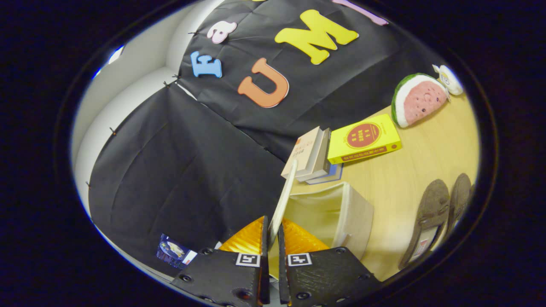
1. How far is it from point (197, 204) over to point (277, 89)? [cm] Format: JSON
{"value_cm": 107.9}
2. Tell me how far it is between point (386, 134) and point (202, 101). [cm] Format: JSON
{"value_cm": 135.8}
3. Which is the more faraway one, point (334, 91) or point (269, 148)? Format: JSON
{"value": "point (269, 148)"}
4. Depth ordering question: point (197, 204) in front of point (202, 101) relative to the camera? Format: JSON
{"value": true}
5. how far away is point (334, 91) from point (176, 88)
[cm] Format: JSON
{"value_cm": 143.5}
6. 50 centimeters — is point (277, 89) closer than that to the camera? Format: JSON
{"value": false}
